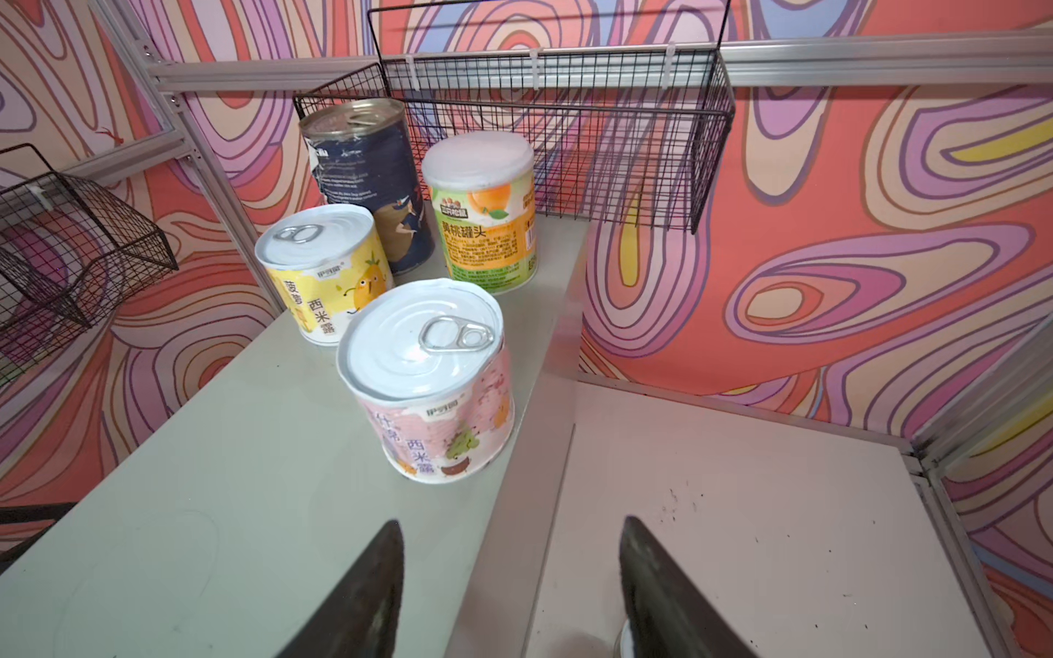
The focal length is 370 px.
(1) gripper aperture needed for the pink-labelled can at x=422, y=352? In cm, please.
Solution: 6.3
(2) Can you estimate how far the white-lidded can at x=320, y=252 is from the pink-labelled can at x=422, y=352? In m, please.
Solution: 0.119
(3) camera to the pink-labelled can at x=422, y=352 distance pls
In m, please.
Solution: 0.159
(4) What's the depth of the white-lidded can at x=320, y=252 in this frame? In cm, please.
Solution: 23.0
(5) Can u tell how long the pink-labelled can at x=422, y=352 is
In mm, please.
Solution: 95
